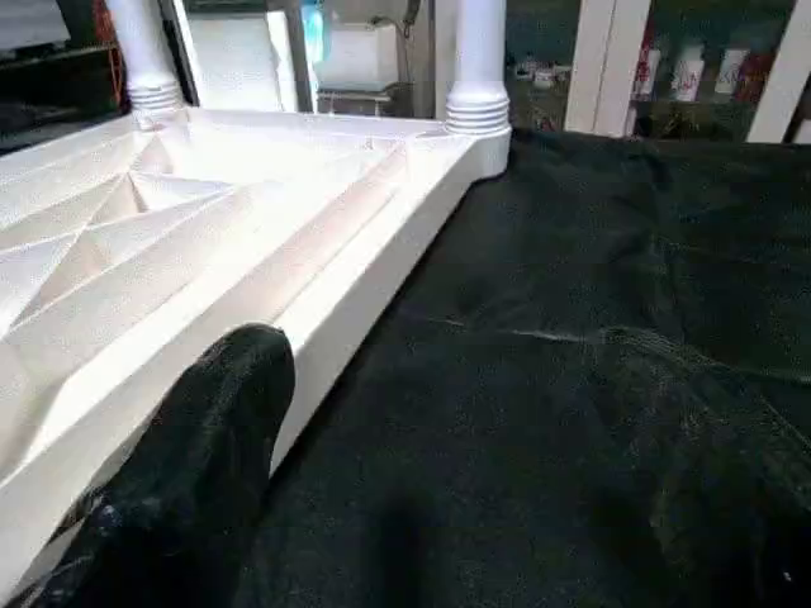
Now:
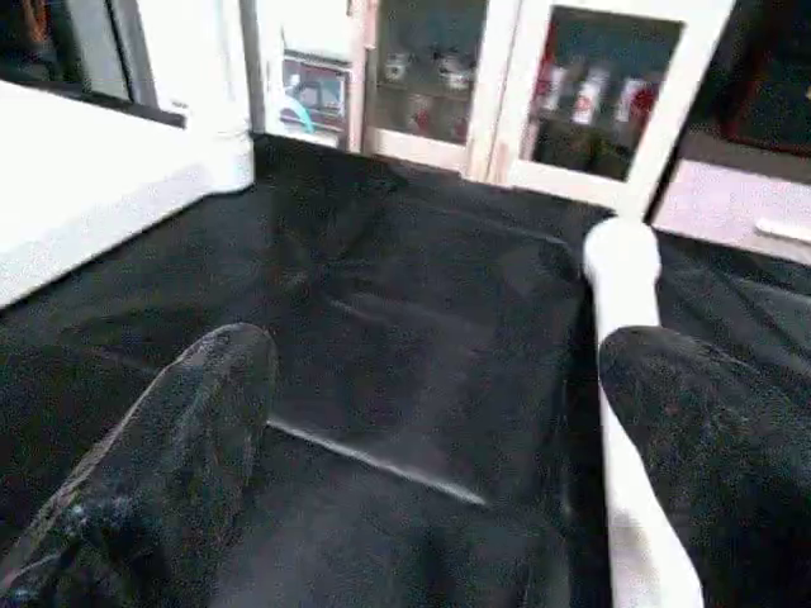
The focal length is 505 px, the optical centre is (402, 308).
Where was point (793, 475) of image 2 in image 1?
on the gripper
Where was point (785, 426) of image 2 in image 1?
on the gripper
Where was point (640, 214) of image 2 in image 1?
hidden
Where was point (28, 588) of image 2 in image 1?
on the gripper
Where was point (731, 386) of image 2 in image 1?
on the gripper
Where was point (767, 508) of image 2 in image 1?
on the gripper
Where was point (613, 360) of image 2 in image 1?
on the gripper
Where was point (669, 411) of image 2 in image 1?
on the gripper
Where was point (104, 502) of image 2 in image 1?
on the gripper
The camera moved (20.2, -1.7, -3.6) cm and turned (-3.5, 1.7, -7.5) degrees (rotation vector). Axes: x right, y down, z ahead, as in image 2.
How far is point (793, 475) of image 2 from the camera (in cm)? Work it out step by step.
Same point in image 1: it moves with the camera, so can't triangulate
Depth by eye ≈ 5.9 cm
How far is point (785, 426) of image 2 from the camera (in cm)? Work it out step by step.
Same point in image 1: it moves with the camera, so can't triangulate
Depth by eye ≈ 6.5 cm
